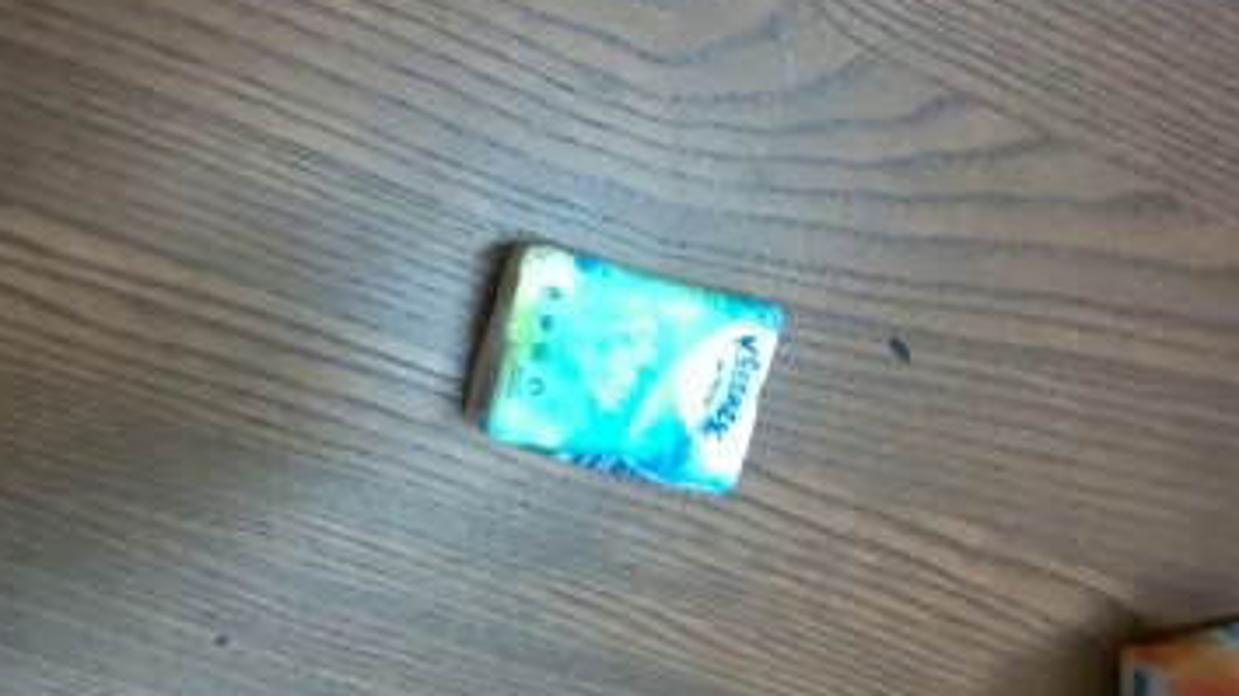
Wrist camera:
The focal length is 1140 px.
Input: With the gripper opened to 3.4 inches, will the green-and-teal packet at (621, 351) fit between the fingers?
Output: yes
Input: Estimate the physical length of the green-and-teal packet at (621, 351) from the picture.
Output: 2.9 inches
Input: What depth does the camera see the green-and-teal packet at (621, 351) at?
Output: 11.7 inches
